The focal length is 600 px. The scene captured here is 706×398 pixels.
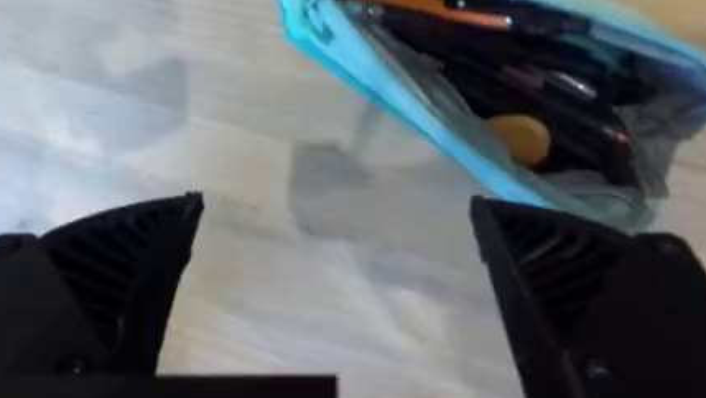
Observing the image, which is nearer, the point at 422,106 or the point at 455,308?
the point at 422,106

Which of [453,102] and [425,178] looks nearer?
[453,102]

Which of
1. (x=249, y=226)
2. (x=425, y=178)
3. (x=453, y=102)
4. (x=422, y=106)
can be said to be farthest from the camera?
(x=249, y=226)

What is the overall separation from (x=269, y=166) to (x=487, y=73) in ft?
0.486

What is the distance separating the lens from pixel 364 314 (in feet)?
1.265

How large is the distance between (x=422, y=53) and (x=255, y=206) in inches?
5.90

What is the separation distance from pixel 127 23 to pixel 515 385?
0.333 meters

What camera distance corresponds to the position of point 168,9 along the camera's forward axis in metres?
0.374

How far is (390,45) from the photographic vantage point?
278 millimetres

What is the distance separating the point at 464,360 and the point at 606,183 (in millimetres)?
141

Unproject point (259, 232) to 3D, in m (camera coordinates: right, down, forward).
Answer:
(-0.061, 0.022, 0.389)

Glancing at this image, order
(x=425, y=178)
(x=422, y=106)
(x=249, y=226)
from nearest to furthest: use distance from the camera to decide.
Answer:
(x=422, y=106) → (x=425, y=178) → (x=249, y=226)

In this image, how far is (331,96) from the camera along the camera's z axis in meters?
0.365

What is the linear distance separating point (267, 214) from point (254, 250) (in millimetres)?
26

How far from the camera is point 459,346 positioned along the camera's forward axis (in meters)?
0.378

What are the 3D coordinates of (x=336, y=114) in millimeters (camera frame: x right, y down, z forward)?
(-10, -52, 367)

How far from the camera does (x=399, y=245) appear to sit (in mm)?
374

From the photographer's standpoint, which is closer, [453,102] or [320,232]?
[453,102]

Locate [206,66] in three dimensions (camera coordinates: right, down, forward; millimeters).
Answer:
(-93, -85, 376)

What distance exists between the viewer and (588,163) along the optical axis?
1.047 feet

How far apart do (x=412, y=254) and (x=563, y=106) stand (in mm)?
126

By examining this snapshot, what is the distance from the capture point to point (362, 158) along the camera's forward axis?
36.9cm

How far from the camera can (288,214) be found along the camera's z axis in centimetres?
38.3
